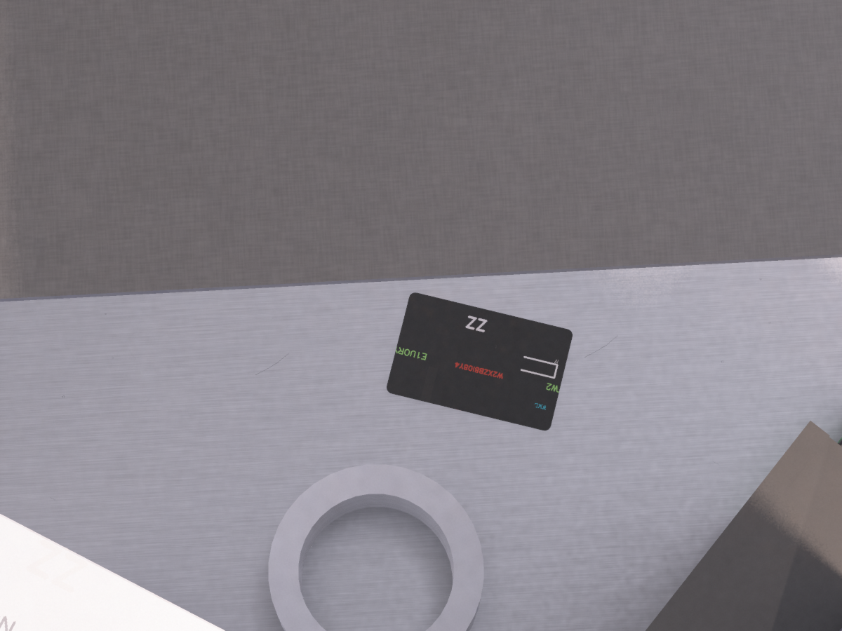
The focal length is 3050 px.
The z-distance from the camera to the point at (36, 416) is 155 centimeters.
Along the camera's viewing axis, the point at (613, 97) is 251 centimeters out.
The card at (479, 361) lies at roughly 155 centimeters from the camera.
From where the picture was taken, the point at (534, 259) is about 249 centimeters away.
